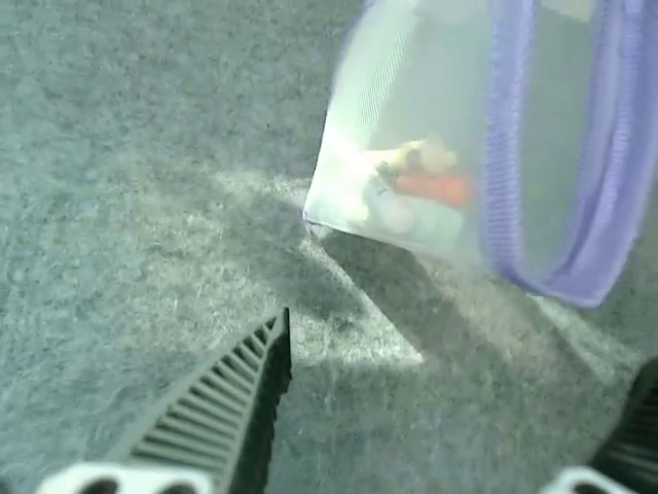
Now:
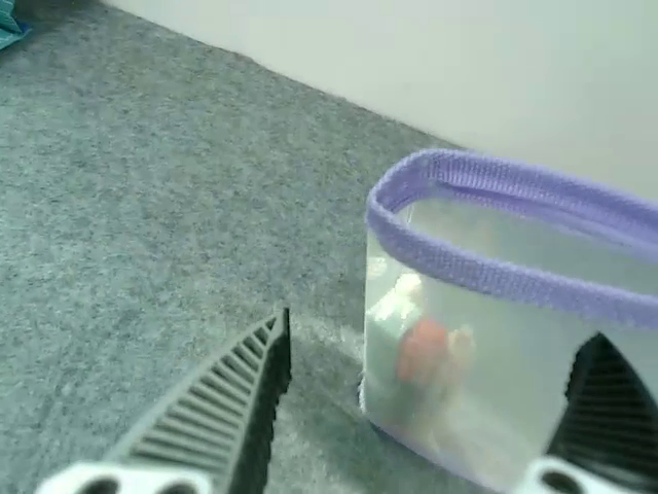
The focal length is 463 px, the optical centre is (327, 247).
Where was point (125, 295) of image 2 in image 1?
[52, 179]
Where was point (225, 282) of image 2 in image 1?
[150, 151]
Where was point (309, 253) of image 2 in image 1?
[232, 108]
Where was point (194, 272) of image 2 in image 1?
[116, 146]
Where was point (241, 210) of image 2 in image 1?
[151, 74]
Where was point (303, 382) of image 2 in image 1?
[244, 232]
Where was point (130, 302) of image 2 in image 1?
[57, 185]
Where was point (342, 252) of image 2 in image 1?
[266, 103]
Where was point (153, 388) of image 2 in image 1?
[102, 259]
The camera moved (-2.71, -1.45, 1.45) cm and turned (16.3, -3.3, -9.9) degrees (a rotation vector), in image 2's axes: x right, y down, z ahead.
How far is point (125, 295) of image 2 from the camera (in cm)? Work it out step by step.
In image 1: (52, 179)
Lens distortion: small
Without the rotation = (52, 179) rotated by (-16.3, 3.3, 9.9) degrees = (94, 269)
Parallax in x = 94 - 125 = -31 px
Pixels from centre = 94 - 327 = -233 px
Depth = (focal length * move right - pixels from centre * move ahead) / parallax = (463 * (-2.71) - (-233) * 1.45) / (-31) = (-1254.73 - (-337.85)) / (-31) = -916.88 / (-31) = 29.6 cm
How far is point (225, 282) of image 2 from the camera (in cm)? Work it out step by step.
In image 1: (150, 151)
Lens distortion: small
Without the rotation = (150, 151) rotated by (-16.3, 3.3, 9.9) degrees = (191, 259)
Parallax in x = 191 - 225 = -34 px
Pixels from centre = 191 - 327 = -136 px
Depth = (focal length * move right - pixels from centre * move ahead) / parallax = (463 * (-2.71) - (-136) * 1.45) / (-34) = (-1254.73 - (-197.2)) / (-34) = -1057.53 / (-34) = 31.1 cm
